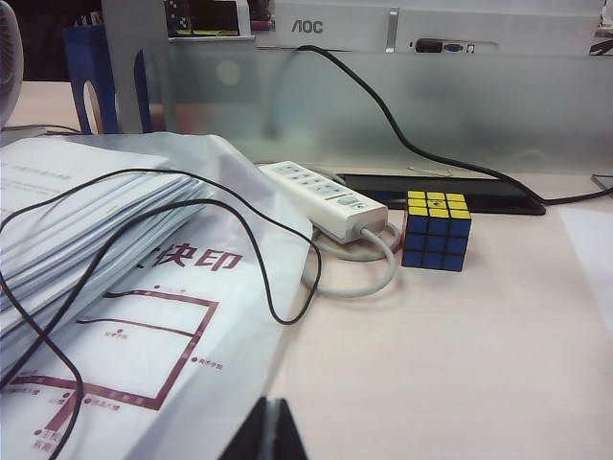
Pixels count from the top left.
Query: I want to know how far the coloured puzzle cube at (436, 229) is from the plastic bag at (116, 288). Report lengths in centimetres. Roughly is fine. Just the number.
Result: 28
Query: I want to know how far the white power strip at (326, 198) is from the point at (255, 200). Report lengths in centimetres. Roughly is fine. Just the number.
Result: 8
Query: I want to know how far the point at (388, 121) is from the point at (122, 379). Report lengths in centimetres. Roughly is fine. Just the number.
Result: 51
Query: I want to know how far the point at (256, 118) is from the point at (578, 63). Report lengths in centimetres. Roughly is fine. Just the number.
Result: 45
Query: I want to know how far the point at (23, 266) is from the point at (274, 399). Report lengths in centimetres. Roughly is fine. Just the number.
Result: 18
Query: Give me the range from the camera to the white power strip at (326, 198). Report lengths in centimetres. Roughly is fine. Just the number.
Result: 47
